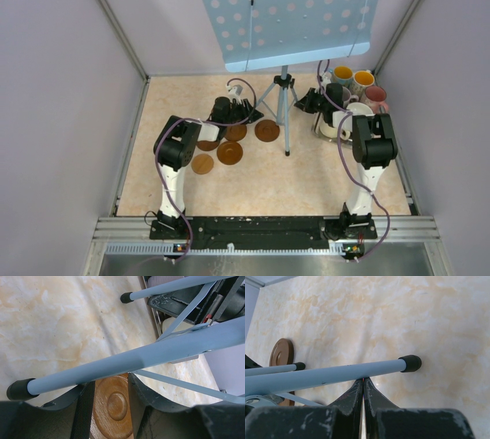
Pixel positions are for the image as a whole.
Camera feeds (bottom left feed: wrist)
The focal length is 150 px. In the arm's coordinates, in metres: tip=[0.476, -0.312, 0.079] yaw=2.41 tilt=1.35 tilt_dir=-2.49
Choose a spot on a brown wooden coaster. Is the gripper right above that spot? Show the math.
Brown wooden coaster: at (114, 405)
Going straight down, the gripper lands at: (111, 376)
Gap right in the image ~ 0.049 m
Gap up in the image ~ -0.020 m
Image right, in the arm's axes = (cos(yaw), sin(yaw)) = (cos(2.41), sin(2.41)) = (-0.744, 0.668)
Image up, in the arm's axes = (-sin(yaw), cos(yaw)) = (-0.668, -0.744)
Move = gap right * image right + gap up * image up = 0.049 * (-0.744, 0.668) + (-0.020) * (-0.668, -0.744) = (-0.023, 0.048) m
Target = tip + move = (0.476, -0.312) + (-0.023, 0.048) = (0.453, -0.264) m
Distance to move = sqrt((-0.023)**2 + 0.048**2) = 0.053 m
Lined up (within 0.02 m)? 0.053 >= 0.02, so no
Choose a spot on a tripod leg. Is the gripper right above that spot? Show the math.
Tripod leg: at (107, 366)
Going straight down, the gripper lands at: (111, 376)
Gap right in the image ~ -0.031 m
Gap up in the image ~ -0.005 m, after correcting for the viewing angle (in raw pixels, the point is above the landing spot)
Image right, in the arm's axes = (cos(yaw), sin(yaw)) = (cos(2.41), sin(2.41)) = (-0.744, 0.668)
Image up, in the arm's axes = (-sin(yaw), cos(yaw)) = (-0.668, -0.744)
Move = gap right * image right + gap up * image up = -0.031 * (-0.744, 0.668) + (-0.005) * (-0.668, -0.744) = (0.026, -0.017) m
Target = tip + move = (0.476, -0.312) + (0.026, -0.017) = (0.502, -0.329) m
Distance to move = sqrt(0.026**2 + (-0.017)**2) = 0.031 m
Lined up (within 0.02 m)? 0.031 >= 0.02, so no
